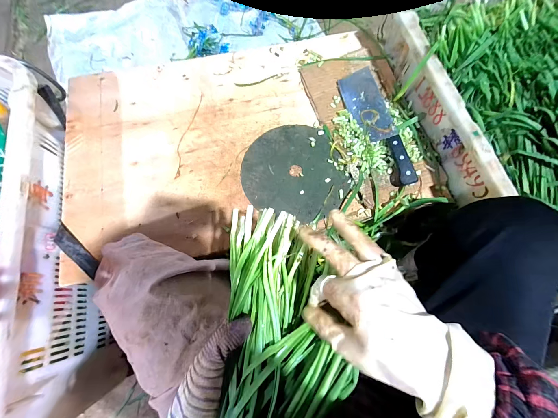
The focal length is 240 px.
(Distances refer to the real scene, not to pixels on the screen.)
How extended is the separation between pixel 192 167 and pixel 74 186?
8.81 inches

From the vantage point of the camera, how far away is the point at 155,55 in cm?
84.7

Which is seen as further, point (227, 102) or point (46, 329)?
point (227, 102)

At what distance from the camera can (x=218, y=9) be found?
0.900m

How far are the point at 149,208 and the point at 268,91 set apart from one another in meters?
0.345

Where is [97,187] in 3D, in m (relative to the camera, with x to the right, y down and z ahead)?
(-0.348, -0.041, 0.465)

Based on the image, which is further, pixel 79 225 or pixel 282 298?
pixel 79 225

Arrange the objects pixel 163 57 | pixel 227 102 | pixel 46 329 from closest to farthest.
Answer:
pixel 46 329 < pixel 227 102 < pixel 163 57

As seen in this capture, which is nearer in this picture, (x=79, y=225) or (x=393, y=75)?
(x=79, y=225)

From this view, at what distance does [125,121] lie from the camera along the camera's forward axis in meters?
0.506

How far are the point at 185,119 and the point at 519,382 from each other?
0.589 meters

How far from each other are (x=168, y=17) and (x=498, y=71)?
1030 millimetres

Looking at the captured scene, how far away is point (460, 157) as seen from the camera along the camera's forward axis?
17.16 inches

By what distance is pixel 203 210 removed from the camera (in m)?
0.455

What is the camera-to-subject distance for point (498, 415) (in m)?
0.162

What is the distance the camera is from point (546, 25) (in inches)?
18.07

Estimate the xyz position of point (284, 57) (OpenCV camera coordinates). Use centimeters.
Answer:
(1.3, -34.9, 55.9)

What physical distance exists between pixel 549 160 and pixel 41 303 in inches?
34.66

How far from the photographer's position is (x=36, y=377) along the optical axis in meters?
0.355

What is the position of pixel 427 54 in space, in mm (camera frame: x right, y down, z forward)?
(262, -273, 427)

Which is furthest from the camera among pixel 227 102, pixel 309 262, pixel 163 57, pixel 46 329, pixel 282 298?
pixel 163 57

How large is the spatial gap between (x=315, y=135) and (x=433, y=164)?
0.764 feet

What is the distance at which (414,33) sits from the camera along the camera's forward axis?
0.447 metres
